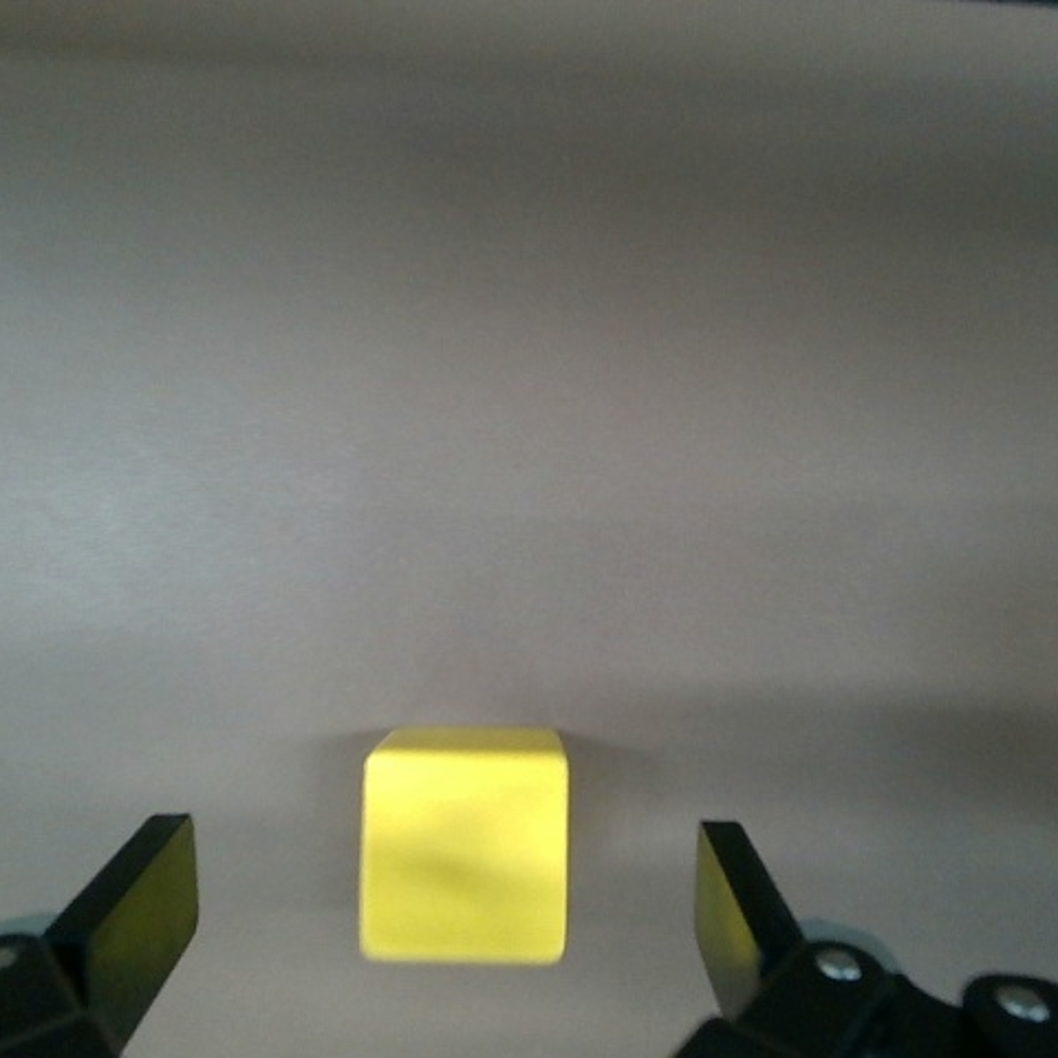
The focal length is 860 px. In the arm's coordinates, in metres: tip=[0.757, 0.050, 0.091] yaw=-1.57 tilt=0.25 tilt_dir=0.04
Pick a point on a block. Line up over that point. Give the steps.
Block: at (463, 882)
Where the gripper would land: (465, 805)
Error right in the picture ~ 0.000 m
Error up in the picture ~ -0.018 m
Picture right, in the arm's axes = (cos(yaw), sin(yaw)) = (cos(-1.57), sin(-1.57)) = (0.001, -1.000)
Picture up, in the arm's axes = (-sin(yaw), cos(yaw)) = (1.000, 0.001)
Move = error right * picture right + error up * picture up = 0.000 * (0.001, -1.000) + (-0.018) * (1.000, 0.001) = (-0.018, 0.000) m
New position = tip + move = (0.757, 0.050) + (-0.018, 0.000) = (0.739, 0.050) m
Length of the move = sqrt((-0.018)**2 + 0.000**2) = 0.018 m
Lined up already (within 0.02 m)? 0.018 < 0.02, so yes
